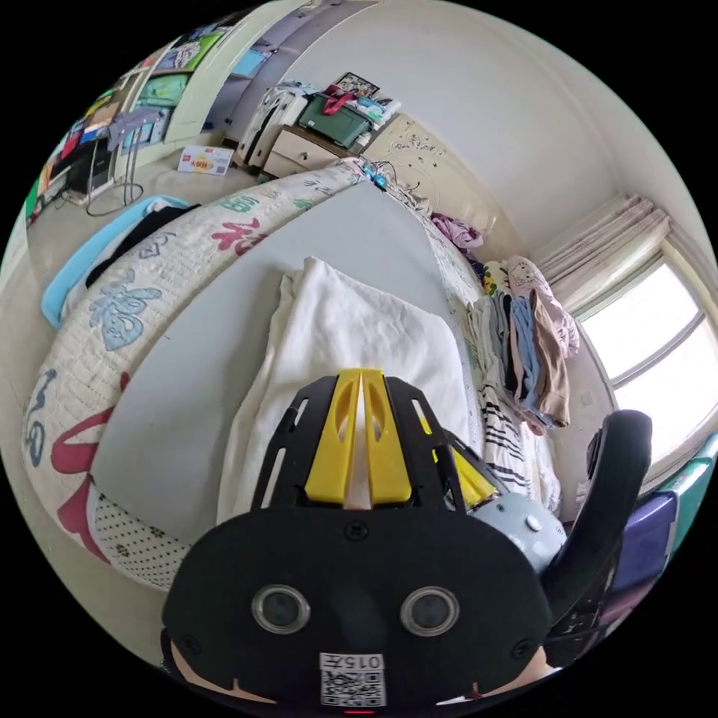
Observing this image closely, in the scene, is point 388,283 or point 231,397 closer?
point 231,397

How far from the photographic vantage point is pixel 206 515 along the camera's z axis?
98 mm

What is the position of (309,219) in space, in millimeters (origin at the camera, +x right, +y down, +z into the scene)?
(-107, -293, 354)

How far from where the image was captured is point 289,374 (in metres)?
0.166

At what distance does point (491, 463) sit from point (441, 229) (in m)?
1.851

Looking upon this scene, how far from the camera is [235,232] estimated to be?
0.248 meters

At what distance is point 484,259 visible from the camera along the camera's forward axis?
1.844 metres

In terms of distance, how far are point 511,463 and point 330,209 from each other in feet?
2.639

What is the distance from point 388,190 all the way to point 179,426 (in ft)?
5.397

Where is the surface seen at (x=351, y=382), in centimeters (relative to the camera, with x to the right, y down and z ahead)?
(-0.6, 0.9, 11.2)

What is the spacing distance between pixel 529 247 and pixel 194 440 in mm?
2983

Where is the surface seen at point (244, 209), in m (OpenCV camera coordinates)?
(-0.211, -0.280, 0.278)

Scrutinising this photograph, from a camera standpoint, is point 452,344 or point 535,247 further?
point 535,247

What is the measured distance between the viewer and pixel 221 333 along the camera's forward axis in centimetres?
16.7

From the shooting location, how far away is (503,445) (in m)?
0.417

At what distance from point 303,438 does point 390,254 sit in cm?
53.9

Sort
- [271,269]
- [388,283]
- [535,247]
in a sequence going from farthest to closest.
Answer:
1. [535,247]
2. [388,283]
3. [271,269]

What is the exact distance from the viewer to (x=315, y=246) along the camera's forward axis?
322 millimetres

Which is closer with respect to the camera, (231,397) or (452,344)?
(231,397)

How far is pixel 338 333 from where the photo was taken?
20.8cm

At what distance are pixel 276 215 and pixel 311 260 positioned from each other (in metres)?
0.214

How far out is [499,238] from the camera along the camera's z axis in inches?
67.77

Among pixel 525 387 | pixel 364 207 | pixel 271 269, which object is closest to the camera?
pixel 271 269
